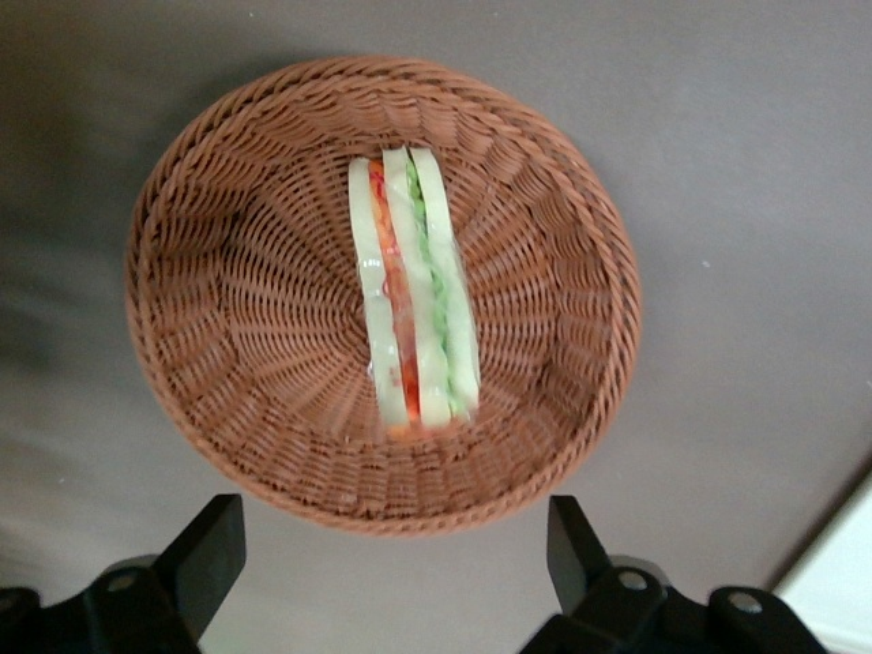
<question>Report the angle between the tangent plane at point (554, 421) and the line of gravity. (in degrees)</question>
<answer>27 deg.</answer>
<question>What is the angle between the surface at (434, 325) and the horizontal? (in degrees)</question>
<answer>23 deg.</answer>
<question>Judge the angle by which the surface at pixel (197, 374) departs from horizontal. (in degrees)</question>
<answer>60 deg.</answer>
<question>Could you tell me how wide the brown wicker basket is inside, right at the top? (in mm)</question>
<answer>273 millimeters.</answer>
